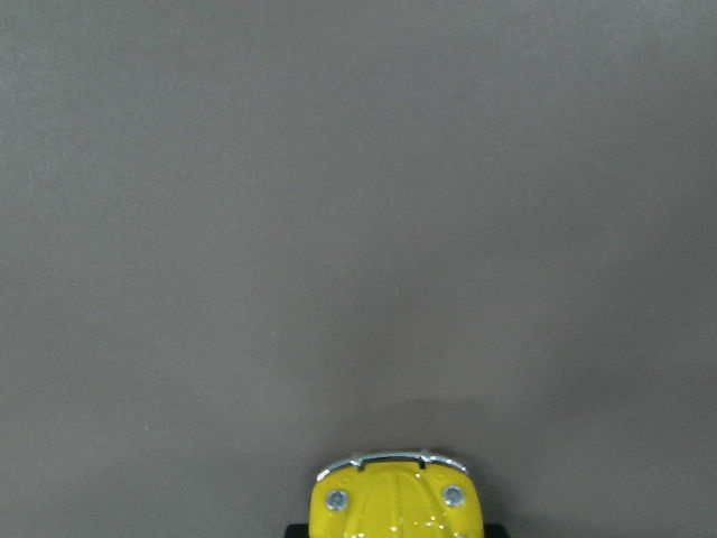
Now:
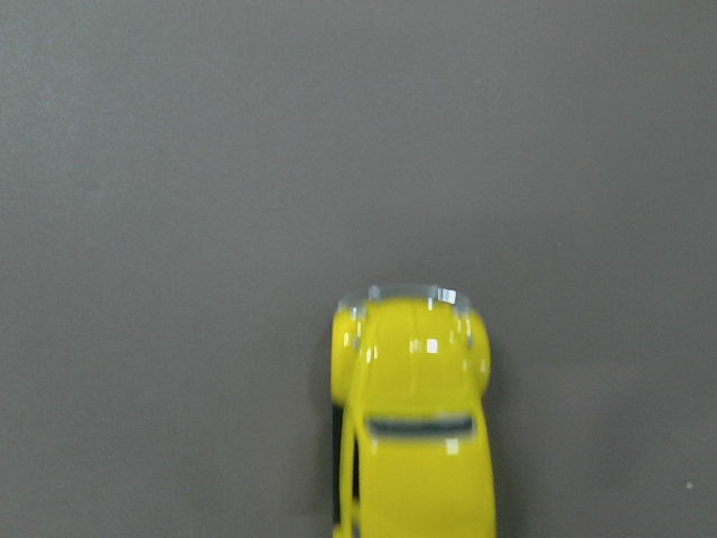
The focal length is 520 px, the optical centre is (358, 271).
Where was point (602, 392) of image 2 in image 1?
out of view
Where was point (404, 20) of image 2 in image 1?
[395, 420]
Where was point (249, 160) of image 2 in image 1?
out of view
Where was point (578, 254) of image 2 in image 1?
out of view
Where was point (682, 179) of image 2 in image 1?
out of view
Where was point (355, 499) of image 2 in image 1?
out of view
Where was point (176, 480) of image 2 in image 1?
out of view
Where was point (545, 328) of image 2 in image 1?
out of view
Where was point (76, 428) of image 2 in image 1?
out of view
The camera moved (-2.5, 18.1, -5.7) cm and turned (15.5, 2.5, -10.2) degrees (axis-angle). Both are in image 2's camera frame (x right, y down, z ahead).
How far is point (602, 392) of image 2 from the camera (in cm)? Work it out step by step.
In image 1: out of view, so can't triangulate
Depth ≈ 18.2 cm
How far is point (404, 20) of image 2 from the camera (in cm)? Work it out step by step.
In image 1: (395, 420)
Lens distortion: small
With the camera's turn undone = (395, 420) rotated by (-15.5, -2.5, 10.2) degrees = (332, 591)
Disparity in y = 591 - 20 = 571 px
Pixels from centre = 591 - 271 = 320 px
Depth = (focal length * move down - pixels from centre * move ahead) / disparity = (520 * 18.1 - 320 * (-5.7)) / 571 = (9412 - (-1824)) / 571 = 11236 / 571 = 19.7 cm
